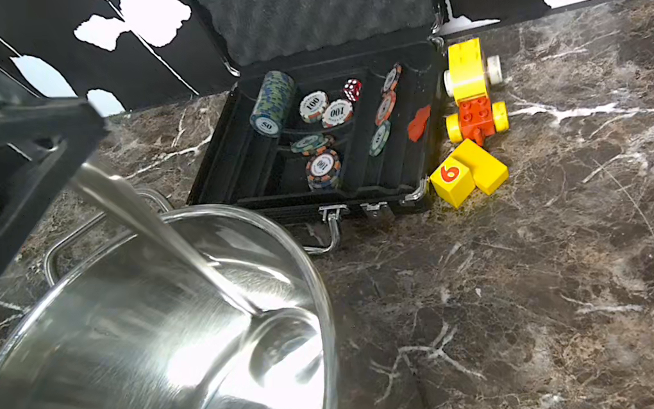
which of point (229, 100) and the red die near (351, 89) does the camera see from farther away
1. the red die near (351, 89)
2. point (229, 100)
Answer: 2
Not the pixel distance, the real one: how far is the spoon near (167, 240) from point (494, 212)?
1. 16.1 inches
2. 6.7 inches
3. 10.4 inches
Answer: 3
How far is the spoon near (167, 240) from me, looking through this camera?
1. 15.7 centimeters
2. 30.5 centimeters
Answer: 2
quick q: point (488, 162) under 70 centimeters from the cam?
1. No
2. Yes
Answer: 2
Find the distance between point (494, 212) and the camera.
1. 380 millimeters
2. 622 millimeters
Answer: 1
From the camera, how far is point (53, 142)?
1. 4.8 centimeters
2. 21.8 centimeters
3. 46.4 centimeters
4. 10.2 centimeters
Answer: 2
